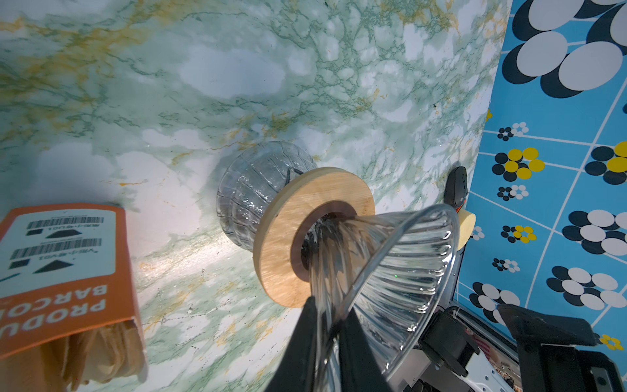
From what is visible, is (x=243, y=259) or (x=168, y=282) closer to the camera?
(x=168, y=282)

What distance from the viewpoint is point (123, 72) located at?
0.15m

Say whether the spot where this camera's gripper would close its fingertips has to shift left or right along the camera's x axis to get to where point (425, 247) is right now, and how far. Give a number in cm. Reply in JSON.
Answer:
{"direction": "right", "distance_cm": 6.5}

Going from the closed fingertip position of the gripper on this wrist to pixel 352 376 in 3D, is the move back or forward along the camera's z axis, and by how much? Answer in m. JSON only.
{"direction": "back", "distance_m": 0.037}

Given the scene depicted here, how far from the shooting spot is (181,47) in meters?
0.16

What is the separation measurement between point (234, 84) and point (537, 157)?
0.66m

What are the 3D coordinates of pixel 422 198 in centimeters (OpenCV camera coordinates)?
(19.6, 3.2, 45.1)

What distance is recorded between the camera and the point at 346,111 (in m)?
0.27

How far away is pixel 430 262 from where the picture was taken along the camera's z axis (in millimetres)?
145

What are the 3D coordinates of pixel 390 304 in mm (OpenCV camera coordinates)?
(44, 80, 152)

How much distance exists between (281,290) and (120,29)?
7.51 inches

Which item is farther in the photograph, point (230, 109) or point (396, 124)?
point (396, 124)

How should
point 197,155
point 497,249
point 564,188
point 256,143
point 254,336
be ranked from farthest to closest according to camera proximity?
point 497,249 → point 564,188 → point 254,336 → point 256,143 → point 197,155

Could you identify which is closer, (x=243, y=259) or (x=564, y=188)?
(x=243, y=259)

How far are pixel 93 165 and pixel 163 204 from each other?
0.05 meters

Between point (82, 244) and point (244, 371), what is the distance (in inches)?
10.88

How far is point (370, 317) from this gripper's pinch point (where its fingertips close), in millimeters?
74

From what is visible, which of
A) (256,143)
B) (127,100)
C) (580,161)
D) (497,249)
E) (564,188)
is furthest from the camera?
(497,249)

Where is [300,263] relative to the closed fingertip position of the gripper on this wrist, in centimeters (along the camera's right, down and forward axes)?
(-1.7, 0.1, 5.4)

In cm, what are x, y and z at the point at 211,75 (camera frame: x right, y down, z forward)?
(-9.4, -8.0, 17.7)

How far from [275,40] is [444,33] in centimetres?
27.9

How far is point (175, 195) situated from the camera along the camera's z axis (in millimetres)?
188

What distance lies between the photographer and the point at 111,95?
0.485 ft

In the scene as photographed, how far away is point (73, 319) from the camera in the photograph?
8.5cm

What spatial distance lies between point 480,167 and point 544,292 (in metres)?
0.34

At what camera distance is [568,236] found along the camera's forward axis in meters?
0.51

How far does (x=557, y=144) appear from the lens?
0.48 metres
